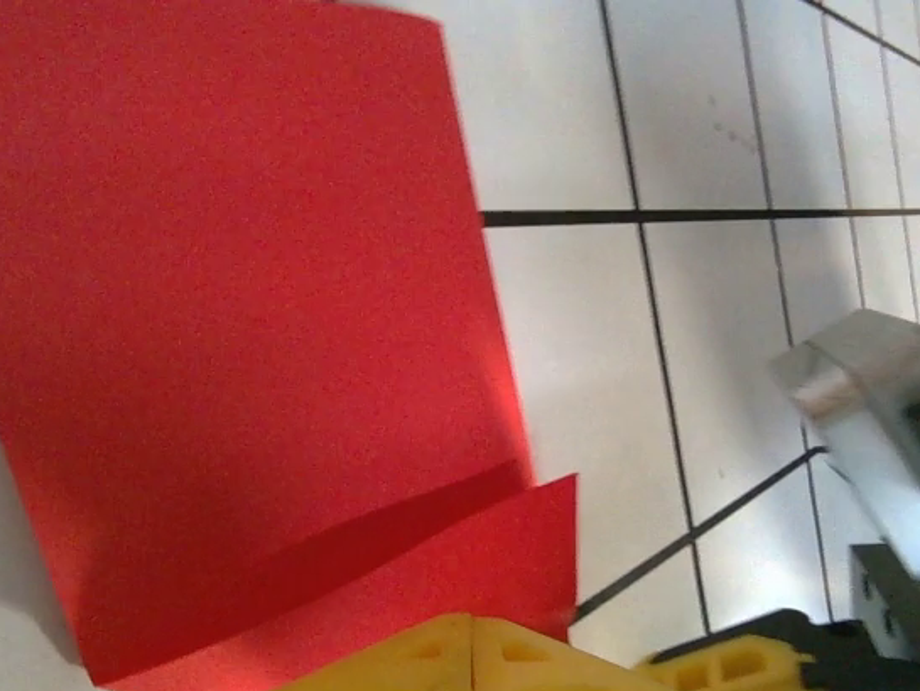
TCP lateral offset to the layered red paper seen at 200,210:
4.4 centimetres left
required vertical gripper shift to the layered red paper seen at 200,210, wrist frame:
5.3 centimetres up
